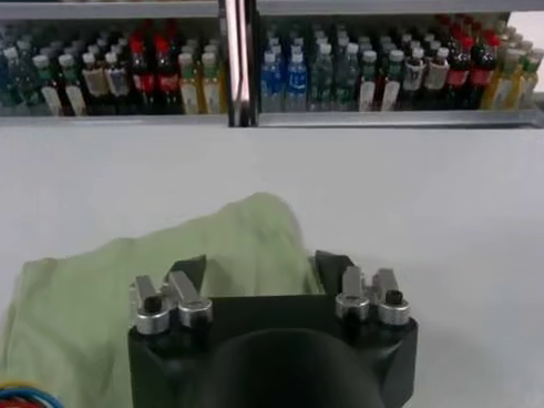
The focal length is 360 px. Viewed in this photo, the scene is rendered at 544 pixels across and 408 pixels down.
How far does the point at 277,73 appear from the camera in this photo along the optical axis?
42.16 inches

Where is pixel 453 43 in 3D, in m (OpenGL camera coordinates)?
(0.530, 0.467, -1.050)

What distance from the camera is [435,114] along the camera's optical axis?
108.9cm

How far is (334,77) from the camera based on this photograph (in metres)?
1.083

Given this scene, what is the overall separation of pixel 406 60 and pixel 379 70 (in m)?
0.077

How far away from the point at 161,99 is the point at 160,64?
11.2 centimetres

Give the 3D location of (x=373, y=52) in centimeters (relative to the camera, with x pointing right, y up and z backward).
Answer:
(29.2, 43.3, -103.6)

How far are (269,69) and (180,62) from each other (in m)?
0.262

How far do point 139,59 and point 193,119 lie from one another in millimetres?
225

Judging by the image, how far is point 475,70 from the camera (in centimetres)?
103.9

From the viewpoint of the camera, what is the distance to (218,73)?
107.6 cm

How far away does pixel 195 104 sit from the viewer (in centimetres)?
112.6

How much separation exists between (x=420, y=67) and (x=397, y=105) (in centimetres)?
13.0

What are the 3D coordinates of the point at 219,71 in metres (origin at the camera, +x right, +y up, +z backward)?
(-0.154, 0.392, -1.076)

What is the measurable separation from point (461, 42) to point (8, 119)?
137.8cm

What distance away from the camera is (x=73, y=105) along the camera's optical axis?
1.127 m

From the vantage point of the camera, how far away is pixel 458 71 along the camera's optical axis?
1.041 m

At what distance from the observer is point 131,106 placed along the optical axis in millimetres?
1139
